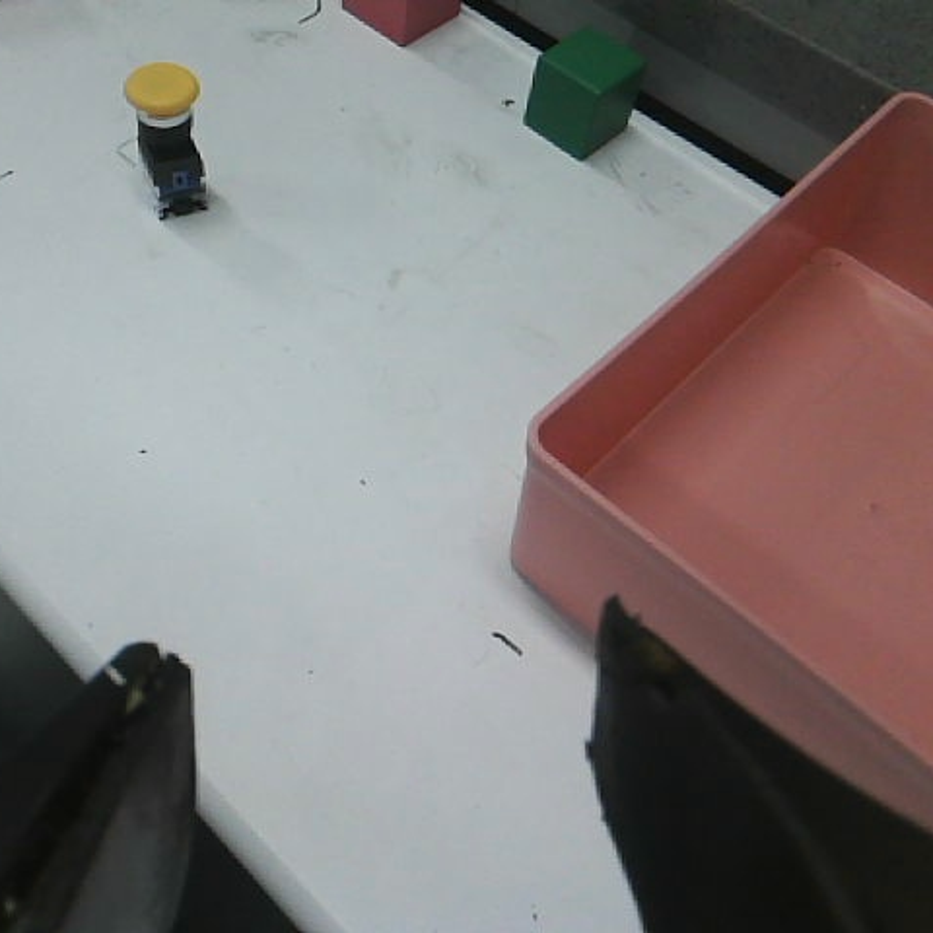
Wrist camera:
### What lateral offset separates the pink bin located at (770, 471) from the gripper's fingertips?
Right 19.2 centimetres.

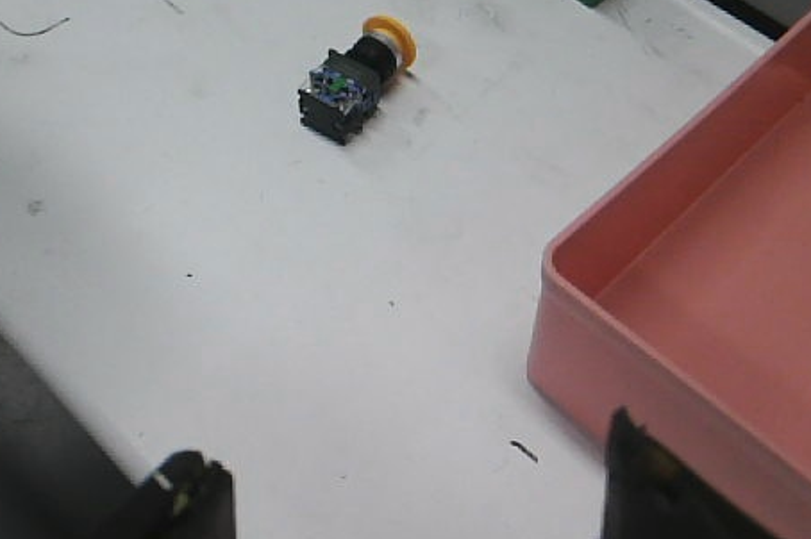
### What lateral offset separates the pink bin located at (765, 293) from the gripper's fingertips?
Right 19.1 centimetres.

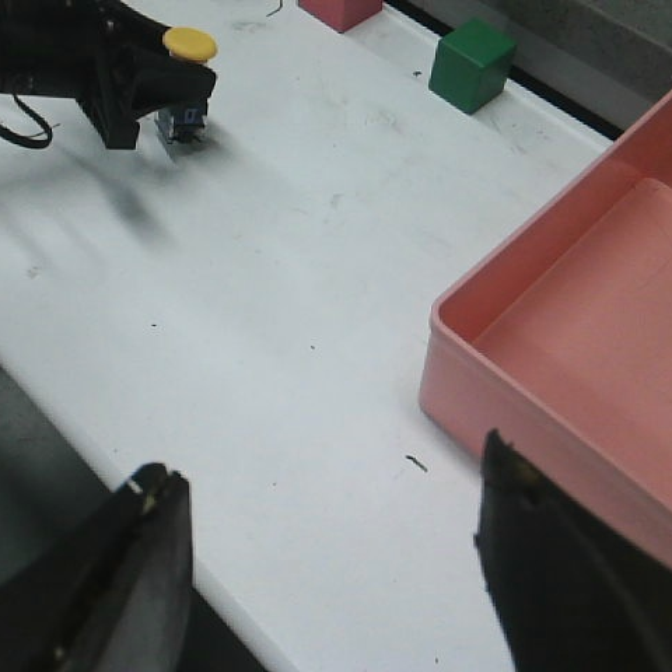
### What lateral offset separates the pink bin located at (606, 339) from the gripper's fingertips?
Right 19.1 centimetres.

